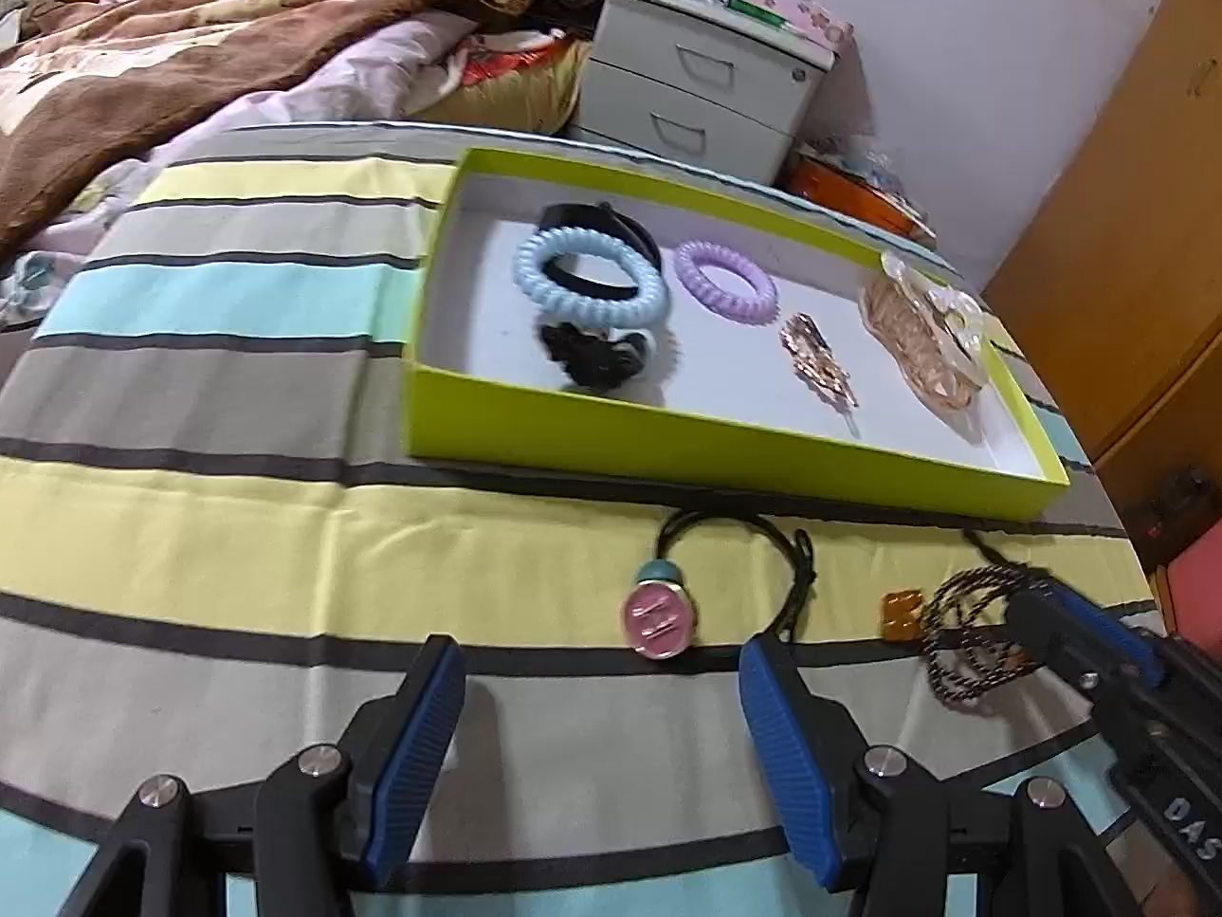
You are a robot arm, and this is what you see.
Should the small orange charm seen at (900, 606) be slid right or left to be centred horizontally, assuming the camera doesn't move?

left

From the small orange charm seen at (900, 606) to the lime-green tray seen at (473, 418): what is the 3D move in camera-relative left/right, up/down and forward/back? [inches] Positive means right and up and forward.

(-5, 2, -1)

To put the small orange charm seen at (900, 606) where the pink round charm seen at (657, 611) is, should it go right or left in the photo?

left

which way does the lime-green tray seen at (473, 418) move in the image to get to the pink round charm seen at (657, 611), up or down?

down

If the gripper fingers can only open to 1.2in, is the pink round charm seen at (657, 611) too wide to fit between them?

no

